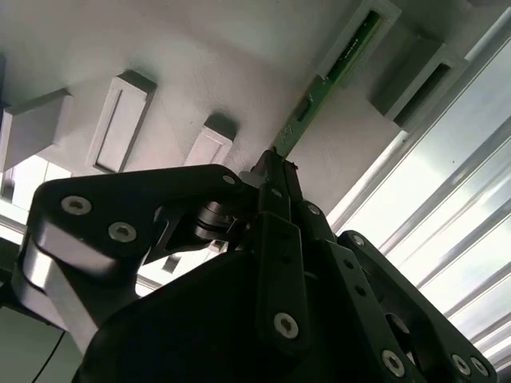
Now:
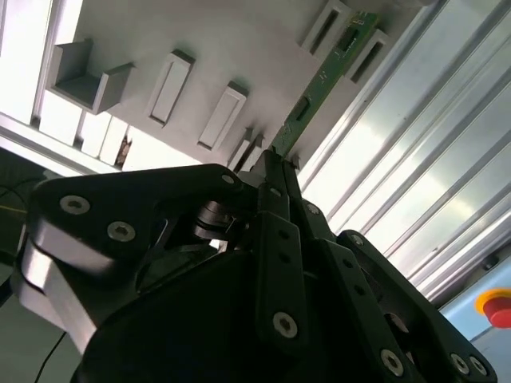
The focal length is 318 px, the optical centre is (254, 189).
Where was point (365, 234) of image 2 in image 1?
hidden
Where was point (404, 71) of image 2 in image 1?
[466, 101]
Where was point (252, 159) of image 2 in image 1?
hidden
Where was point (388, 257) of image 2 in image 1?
hidden
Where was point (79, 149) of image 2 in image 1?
[10, 201]
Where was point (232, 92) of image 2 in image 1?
[212, 135]
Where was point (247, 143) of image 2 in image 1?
hidden
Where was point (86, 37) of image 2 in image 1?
out of view
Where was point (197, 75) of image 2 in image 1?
[160, 107]
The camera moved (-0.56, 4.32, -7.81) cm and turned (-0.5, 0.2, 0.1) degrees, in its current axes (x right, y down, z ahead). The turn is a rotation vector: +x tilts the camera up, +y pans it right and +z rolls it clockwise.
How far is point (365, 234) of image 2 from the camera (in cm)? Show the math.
In image 1: hidden, so can't triangulate
Depth by eye ~ 31.7 cm
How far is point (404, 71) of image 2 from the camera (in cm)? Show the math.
In image 1: (466, 101)
Lens distortion: small
With the camera's turn undone = (466, 101) rotated by (0.5, -0.2, -0.1) degrees = (465, 98)
Shift in x = 465 - 404 = 61 px
Pixels from centre = 465 - 254 = 211 px
Depth = (focal length * move right - pixels from centre * move ahead) / shift = (318 * (-0.56) - 211 * (-7.81)) / 61 = (-178.08 - (-1647.91)) / 61 = 1469.83 / 61 = 24.1 cm
